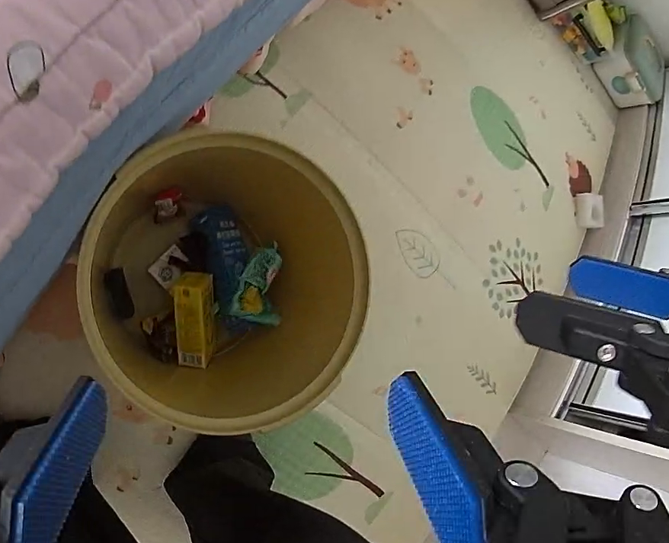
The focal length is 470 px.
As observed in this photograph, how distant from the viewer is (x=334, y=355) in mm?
474

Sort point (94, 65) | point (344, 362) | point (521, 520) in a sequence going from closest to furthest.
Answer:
1. point (521, 520)
2. point (94, 65)
3. point (344, 362)

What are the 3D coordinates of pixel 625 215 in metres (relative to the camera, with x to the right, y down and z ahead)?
(0.776, -0.137, 1.059)

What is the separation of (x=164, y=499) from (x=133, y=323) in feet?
0.973

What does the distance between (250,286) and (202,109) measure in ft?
0.781

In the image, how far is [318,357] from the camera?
0.494m

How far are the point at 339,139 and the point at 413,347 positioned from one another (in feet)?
1.270

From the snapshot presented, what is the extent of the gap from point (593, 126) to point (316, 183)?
1.091 metres

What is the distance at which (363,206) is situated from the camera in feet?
2.589

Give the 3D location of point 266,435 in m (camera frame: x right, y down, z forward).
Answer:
(-0.103, 0.263, 0.714)

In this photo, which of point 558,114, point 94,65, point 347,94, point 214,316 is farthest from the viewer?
point 558,114

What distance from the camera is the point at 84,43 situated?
0.497 ft

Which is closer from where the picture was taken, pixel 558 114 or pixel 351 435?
pixel 351 435

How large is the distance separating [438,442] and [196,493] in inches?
22.92

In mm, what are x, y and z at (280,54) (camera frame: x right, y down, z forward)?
(-79, -362, 722)

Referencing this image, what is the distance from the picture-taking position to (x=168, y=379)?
1.717 feet

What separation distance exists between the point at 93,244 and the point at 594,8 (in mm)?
1394

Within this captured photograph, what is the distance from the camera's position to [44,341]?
1.847 ft

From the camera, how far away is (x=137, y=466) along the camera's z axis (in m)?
0.624

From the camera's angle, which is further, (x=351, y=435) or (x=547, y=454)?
(x=547, y=454)

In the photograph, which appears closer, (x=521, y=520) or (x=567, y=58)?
(x=521, y=520)

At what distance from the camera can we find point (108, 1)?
0.151m

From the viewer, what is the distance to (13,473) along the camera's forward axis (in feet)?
0.219
